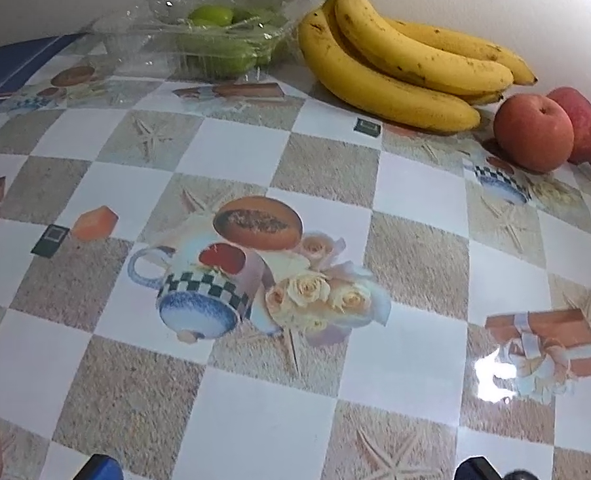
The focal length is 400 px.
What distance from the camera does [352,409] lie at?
0.18 meters

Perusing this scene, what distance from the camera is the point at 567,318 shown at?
0.735 feet

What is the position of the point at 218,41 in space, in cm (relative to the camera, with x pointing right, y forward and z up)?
(-6.4, 31.9, 17.8)

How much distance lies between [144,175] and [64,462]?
188 mm

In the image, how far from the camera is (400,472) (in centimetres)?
16.1

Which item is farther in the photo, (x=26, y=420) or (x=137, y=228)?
(x=137, y=228)

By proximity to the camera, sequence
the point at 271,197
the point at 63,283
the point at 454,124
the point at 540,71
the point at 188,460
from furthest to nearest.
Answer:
the point at 540,71, the point at 454,124, the point at 271,197, the point at 63,283, the point at 188,460

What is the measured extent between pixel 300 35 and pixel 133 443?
0.33m

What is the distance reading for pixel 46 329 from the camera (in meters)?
0.19

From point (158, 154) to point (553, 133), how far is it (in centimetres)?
30.8

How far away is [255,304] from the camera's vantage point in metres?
0.21

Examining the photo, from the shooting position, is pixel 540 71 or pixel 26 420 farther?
pixel 540 71

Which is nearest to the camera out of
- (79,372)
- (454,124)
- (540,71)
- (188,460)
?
(188,460)

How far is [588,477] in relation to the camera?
16.1 centimetres

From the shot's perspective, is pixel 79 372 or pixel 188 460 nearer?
pixel 188 460

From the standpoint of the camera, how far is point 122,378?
178 millimetres

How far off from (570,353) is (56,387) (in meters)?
0.31

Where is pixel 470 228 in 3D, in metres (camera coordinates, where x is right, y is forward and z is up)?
(0.118, 0.256, 0.012)

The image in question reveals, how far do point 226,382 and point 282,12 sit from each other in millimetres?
373

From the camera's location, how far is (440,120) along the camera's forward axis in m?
0.31

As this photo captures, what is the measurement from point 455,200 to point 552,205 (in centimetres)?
10.3

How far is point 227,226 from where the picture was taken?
24.0 centimetres

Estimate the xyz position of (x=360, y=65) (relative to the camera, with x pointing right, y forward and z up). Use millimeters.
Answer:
(54, 315, 150)
